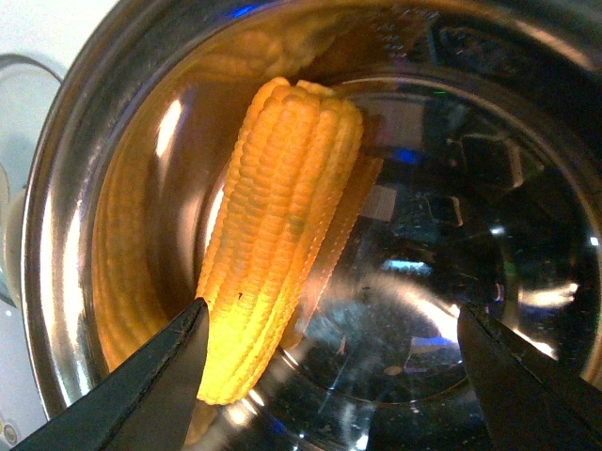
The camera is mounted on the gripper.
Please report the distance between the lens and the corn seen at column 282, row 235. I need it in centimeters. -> About 15.9 centimeters.
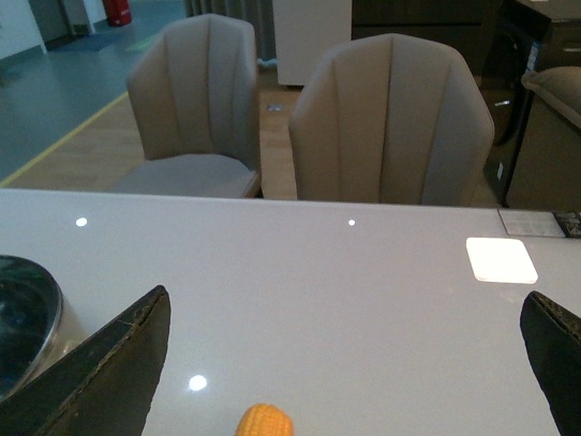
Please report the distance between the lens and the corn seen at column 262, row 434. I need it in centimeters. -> About 38.6 centimeters.
